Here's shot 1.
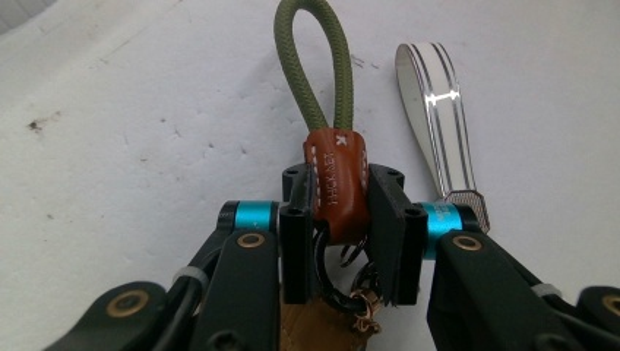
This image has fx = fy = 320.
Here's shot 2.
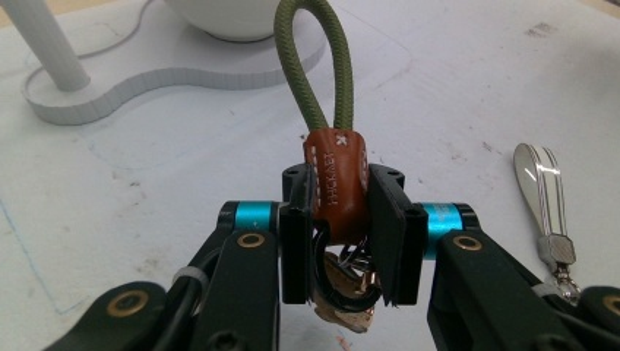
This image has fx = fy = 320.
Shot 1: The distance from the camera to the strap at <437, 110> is 0.124 meters.
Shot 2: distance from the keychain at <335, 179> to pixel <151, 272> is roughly 0.124 meters
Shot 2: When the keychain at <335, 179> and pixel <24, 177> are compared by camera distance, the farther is pixel <24, 177>.
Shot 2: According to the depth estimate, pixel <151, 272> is 0.166 meters from the camera.
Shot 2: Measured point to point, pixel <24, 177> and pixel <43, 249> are 0.054 meters apart.
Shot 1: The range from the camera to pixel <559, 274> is 0.118 meters.
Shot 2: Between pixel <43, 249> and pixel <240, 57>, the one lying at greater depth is pixel <240, 57>.
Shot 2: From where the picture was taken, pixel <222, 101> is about 0.246 meters away.
